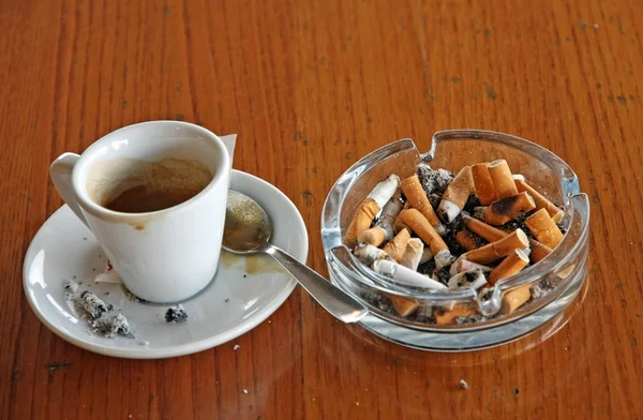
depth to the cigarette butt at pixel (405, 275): 0.51 m
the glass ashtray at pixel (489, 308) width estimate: 0.11 m
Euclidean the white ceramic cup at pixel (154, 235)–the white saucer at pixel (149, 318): 0.05 m
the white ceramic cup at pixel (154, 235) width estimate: 0.06 m
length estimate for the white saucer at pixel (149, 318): 0.12 m
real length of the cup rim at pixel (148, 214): 0.06 m
